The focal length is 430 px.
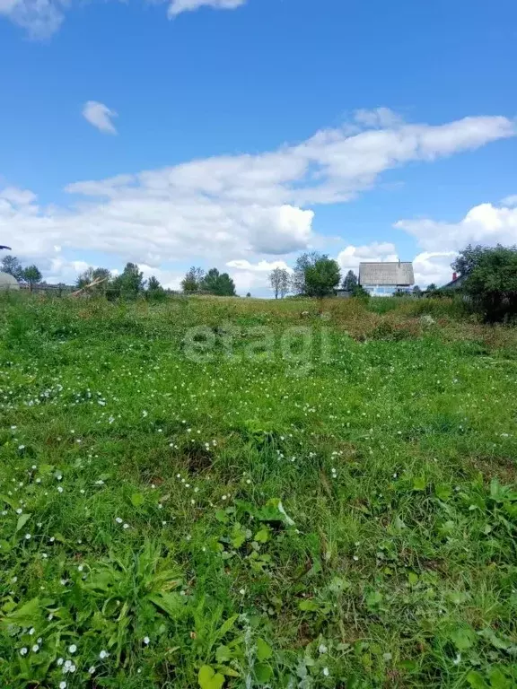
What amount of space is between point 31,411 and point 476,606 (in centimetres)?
427

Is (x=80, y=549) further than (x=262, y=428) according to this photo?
No

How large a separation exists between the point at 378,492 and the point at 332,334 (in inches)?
288

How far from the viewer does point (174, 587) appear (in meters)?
2.52

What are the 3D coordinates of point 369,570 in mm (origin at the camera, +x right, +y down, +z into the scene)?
(722, 1470, 2787)

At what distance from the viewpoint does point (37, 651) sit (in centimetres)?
212

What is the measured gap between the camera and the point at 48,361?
6492mm

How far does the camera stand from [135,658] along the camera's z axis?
2146 mm

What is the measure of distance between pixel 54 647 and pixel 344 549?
1780 mm

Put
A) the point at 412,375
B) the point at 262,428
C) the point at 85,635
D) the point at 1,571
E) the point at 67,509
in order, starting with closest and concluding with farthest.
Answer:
the point at 85,635, the point at 1,571, the point at 67,509, the point at 262,428, the point at 412,375

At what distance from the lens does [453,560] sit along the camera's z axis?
112 inches

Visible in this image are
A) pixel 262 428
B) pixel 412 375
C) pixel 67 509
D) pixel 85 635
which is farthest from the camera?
pixel 412 375

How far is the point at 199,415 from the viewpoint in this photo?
4375 mm

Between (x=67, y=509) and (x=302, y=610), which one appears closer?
(x=302, y=610)

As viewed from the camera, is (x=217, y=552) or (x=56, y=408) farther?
(x=56, y=408)

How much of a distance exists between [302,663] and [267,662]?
177 millimetres

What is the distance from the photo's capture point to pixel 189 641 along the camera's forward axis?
2.24m

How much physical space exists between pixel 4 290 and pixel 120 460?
13199 mm

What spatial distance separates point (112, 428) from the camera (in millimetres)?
4188

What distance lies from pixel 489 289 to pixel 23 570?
14471mm

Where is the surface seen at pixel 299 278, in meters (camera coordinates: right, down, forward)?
(6.36, -10.28, 66.69)

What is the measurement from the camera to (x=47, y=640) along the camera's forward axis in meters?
2.16

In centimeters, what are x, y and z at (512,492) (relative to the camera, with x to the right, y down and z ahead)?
(193, 112, 325)
